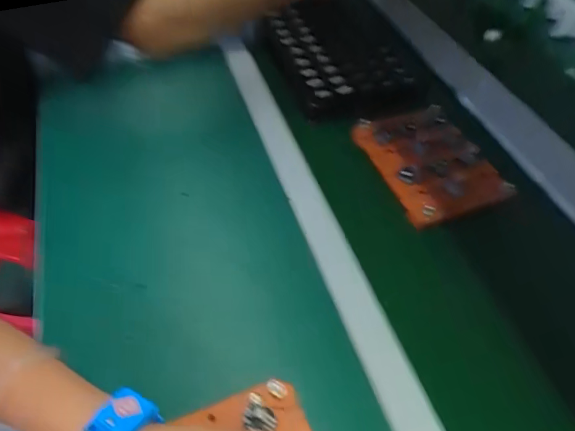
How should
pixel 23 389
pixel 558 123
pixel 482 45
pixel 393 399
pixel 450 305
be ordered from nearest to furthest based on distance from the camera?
pixel 23 389
pixel 450 305
pixel 393 399
pixel 558 123
pixel 482 45

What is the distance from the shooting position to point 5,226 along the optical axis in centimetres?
78.3

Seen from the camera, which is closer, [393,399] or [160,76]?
[393,399]

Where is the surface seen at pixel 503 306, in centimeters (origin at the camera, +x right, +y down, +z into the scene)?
(29.7, 12.5, 57.6)

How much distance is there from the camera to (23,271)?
2.687ft

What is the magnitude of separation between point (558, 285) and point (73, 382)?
57.9cm

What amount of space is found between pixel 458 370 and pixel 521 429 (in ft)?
0.413

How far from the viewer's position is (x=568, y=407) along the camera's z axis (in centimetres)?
59.7

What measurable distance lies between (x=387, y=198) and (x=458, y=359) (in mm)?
266

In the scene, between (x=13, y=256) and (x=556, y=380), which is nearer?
(x=556, y=380)

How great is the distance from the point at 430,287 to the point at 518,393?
218 mm

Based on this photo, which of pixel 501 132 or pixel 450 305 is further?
pixel 501 132

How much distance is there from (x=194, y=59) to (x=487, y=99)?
0.542 metres

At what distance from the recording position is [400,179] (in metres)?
0.543

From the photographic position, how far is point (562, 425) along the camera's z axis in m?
0.602

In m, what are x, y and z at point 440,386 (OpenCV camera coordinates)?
(0.230, 0.259, 0.629)

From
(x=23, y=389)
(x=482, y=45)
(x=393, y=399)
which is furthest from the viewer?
(x=482, y=45)

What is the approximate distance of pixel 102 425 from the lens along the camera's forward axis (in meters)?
0.264

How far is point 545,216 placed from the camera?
544 millimetres

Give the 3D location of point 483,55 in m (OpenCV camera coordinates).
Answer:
(0.550, -0.448, 1.172)

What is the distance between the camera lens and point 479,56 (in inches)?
46.00

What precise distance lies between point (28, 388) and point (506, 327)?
574 millimetres

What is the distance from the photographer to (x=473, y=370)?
614mm
